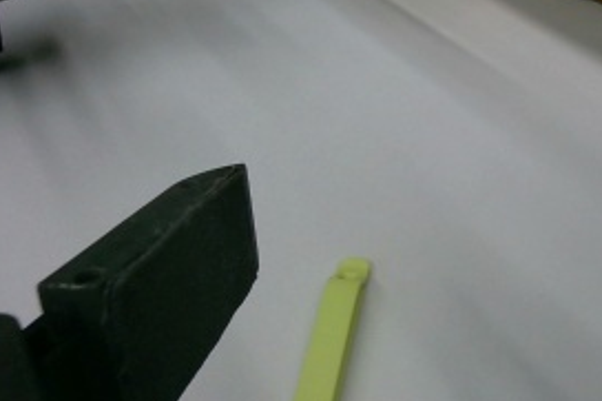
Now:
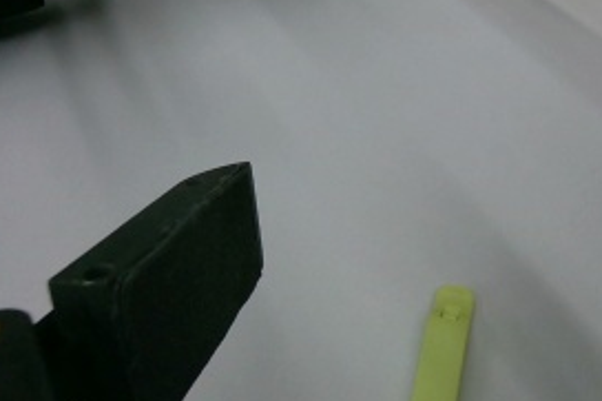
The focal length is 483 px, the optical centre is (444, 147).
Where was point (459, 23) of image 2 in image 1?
[372, 57]
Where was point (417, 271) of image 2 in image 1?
[325, 250]
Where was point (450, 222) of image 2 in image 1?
[354, 211]
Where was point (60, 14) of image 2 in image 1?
[18, 60]
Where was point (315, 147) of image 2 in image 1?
[245, 159]
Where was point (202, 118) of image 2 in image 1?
[147, 141]
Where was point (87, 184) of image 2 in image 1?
[39, 199]
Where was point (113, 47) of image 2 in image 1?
[68, 86]
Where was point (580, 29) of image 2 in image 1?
[471, 59]
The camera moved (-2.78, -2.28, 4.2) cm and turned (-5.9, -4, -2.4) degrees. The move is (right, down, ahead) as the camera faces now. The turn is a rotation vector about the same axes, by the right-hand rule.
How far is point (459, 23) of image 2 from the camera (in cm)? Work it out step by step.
In image 1: (372, 57)
Lens distortion: small
With the camera's turn undone = (372, 57) rotated by (5.9, 4, 2.4) degrees = (410, 3)
Disparity in x = 410 − 459 = -49 px
Pixels from centre = 410 − 444 = -34 px
Depth = (focal length × move right − pixels from centre × move ahead) ÷ disparity = (483 × (-2.78) − (-34) × 4.2) ÷ (-49) = (-1342.74 − (-142.8)) ÷ (-49) = -1199.94 ÷ (-49) = 24.5 cm
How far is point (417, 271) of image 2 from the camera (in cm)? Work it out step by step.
In image 1: (325, 250)
Lens distortion: small
With the camera's turn undone = (325, 250) rotated by (5.9, 4, 2.4) degrees = (359, 194)
Disparity in y = 194 − 271 = -77 px
Pixels from centre = 194 − 147 = 47 px
Depth = (focal length × move down − pixels from centre × move ahead) ÷ disparity = (483 × (-2.28) − 47 × 4.2) ÷ (-77) = (-1101.24 − 197.4) ÷ (-77) = -1298.64 ÷ (-77) = 16.9 cm
